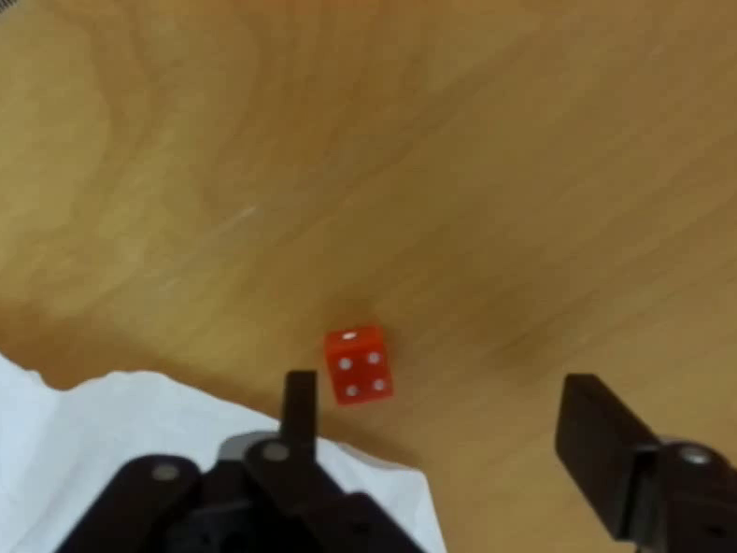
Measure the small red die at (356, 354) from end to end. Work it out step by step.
Physical span ≈ 1.8 cm
Opposite edges: (351, 329), (365, 401)
Apparent span = √((365 - 351)² + (401 - 329)²) = 73 px
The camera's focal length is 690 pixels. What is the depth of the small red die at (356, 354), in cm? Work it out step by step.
Depth = focal length · physical span / apparent span = 690 · 1.8 / 73 = 17.0 cm
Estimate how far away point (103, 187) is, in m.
0.170
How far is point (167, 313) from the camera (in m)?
0.180
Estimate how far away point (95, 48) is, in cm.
15.9
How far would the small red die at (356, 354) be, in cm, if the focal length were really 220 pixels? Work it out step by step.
Depth = focal length · physical span / apparent span = 220 · 1.8 / 73 = 5.4 cm
